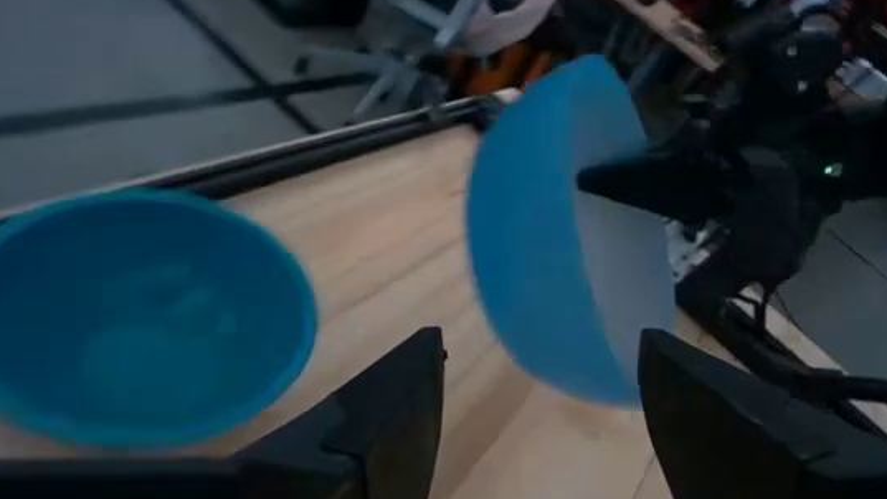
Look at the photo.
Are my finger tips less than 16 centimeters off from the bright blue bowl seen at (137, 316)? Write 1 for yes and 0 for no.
0
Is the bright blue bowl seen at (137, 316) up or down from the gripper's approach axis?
down
